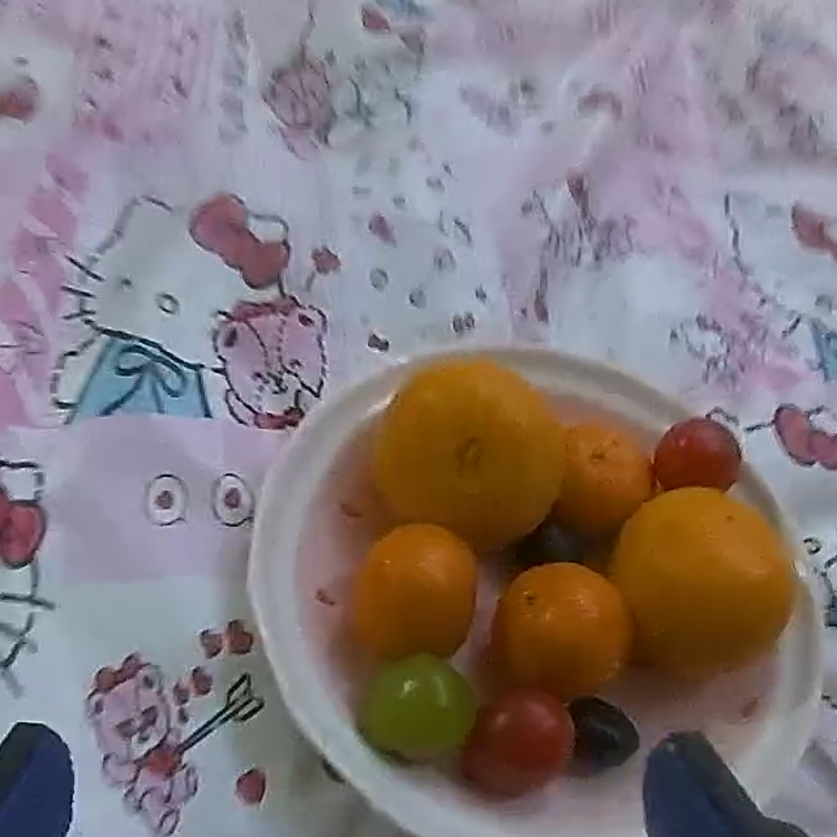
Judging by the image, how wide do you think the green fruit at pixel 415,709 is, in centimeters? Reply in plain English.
The real-world width of the green fruit at pixel 415,709 is close to 3 cm.
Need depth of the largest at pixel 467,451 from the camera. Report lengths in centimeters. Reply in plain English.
The z-distance from the camera to the largest at pixel 467,451 is 24 cm.
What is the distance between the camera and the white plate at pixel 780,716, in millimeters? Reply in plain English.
In this image, the depth of the white plate at pixel 780,716 is roughly 230 mm.
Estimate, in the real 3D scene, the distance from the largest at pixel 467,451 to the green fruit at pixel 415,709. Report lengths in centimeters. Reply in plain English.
Measured in 3D, the distance from the largest at pixel 467,451 to the green fruit at pixel 415,709 is 8 cm.
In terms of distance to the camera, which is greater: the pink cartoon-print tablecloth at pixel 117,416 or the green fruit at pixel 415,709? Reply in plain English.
Of the pink cartoon-print tablecloth at pixel 117,416 and the green fruit at pixel 415,709, the one with the larger depth is the pink cartoon-print tablecloth.
